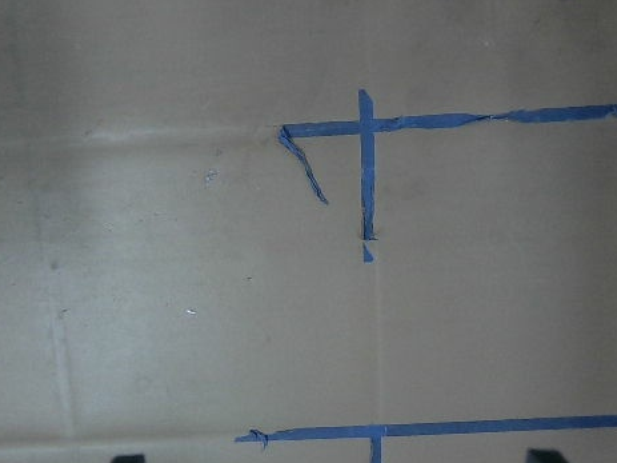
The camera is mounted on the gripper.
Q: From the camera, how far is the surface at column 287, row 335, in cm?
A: 48.6 cm
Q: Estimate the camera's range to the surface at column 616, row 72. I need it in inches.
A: 18.0 in
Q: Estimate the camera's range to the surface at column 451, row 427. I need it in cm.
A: 49.9 cm
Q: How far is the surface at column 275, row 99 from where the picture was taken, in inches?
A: 18.0 in
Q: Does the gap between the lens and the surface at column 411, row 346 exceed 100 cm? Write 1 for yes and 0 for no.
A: 0
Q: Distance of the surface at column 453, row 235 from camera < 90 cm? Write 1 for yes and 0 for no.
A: 1
